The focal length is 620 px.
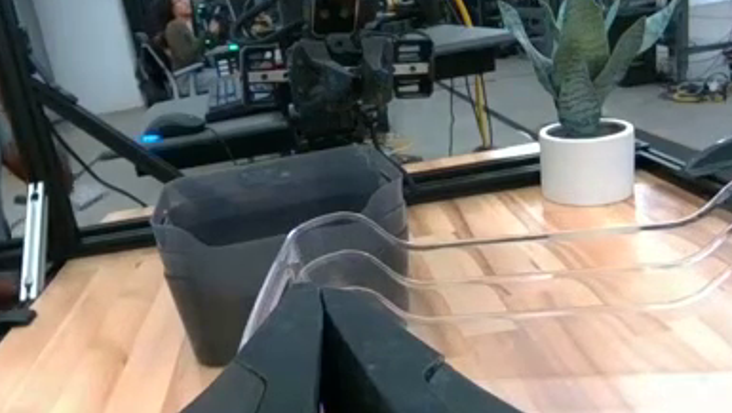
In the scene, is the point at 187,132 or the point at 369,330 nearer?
the point at 369,330

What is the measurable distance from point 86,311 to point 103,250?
179 millimetres

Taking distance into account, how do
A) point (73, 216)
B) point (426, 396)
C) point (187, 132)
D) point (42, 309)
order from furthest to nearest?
point (187, 132), point (73, 216), point (42, 309), point (426, 396)

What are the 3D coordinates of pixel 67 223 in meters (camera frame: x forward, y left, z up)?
(0.752, 0.388, -0.023)

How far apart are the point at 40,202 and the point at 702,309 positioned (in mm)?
693

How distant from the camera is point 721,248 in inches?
23.54

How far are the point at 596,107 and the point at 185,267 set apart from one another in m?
0.488

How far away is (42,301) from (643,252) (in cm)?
61.4

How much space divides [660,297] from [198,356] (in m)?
0.372

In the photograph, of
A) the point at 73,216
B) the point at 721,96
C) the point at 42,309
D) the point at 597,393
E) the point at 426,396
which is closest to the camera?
the point at 426,396

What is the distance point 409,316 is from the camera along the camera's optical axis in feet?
1.733

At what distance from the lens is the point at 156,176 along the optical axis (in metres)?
0.776

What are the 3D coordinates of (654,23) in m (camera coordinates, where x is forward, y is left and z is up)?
(0.711, -0.304, 0.196)

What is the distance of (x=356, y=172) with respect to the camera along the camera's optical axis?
551 mm

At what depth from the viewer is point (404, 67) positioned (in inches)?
23.91

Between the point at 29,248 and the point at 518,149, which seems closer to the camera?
the point at 29,248

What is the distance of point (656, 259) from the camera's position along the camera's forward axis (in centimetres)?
59.0

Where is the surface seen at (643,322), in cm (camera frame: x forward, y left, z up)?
(49.7, -20.3, -8.6)

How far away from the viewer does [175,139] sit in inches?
40.39

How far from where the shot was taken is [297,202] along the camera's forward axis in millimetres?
542

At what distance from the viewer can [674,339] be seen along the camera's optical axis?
18.62 inches

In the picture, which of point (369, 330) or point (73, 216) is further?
point (73, 216)

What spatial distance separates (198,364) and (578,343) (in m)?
0.292
